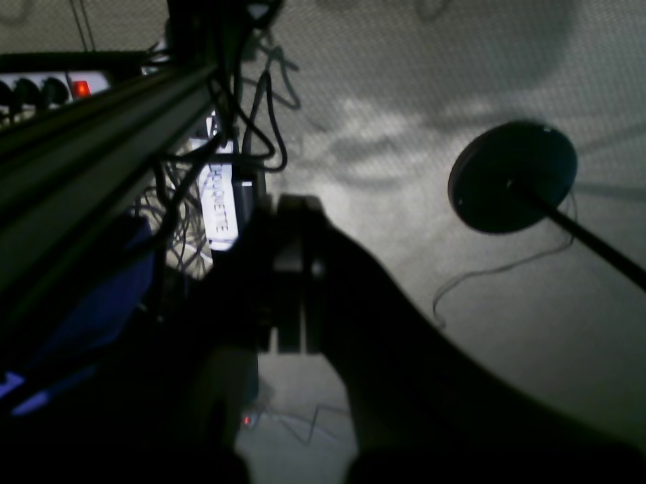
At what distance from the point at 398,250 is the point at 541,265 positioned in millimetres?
312

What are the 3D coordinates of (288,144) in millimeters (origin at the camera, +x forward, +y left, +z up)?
(677, 65, 180)

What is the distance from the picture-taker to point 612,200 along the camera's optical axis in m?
0.760

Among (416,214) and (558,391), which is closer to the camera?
(416,214)

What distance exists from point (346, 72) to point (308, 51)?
71mm

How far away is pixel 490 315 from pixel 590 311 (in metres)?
0.230

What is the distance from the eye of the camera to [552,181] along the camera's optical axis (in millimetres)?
709

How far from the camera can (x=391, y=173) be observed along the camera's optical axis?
0.712 m

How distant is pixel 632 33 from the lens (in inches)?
24.02

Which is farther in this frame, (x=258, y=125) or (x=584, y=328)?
(x=584, y=328)

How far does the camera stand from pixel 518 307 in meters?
0.887

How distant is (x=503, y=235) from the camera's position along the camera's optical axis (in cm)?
79.1

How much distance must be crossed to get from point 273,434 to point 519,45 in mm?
1132

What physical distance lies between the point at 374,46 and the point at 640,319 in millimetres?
890

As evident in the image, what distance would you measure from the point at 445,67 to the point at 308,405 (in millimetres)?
911

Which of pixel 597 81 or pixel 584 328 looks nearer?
pixel 597 81

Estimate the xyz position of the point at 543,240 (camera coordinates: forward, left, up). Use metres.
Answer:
(0.801, -0.455, 0.002)

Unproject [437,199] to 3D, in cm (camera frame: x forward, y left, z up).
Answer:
(74.3, -22.1, 8.4)

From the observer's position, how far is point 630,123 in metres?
0.684

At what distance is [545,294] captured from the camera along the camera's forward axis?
872 mm

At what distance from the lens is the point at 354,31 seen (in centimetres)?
59.2
